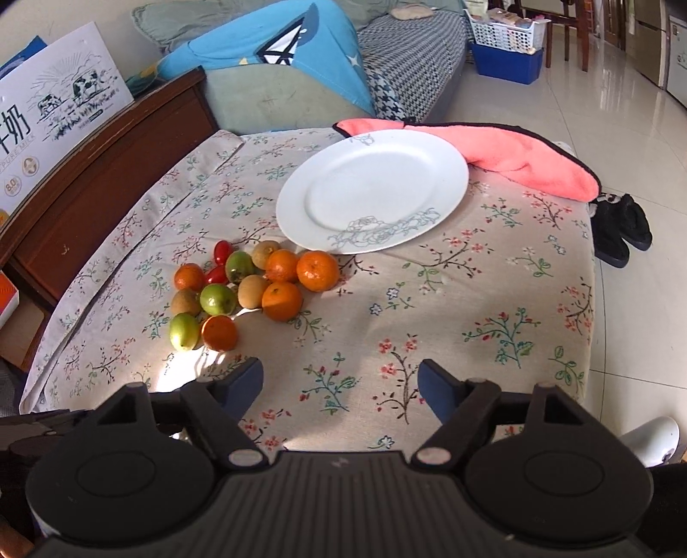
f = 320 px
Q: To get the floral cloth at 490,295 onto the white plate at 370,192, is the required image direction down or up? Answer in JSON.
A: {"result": "up"}
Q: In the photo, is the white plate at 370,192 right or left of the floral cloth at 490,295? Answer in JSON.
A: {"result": "left"}
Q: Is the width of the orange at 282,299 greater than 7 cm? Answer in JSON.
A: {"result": false}
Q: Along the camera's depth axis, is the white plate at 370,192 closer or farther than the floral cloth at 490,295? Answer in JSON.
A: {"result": "farther"}
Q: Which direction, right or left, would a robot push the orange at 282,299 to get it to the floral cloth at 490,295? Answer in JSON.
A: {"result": "right"}
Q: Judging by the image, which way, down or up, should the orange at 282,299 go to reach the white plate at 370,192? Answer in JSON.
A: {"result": "up"}
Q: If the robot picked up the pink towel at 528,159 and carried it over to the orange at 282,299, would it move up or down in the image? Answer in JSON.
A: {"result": "down"}
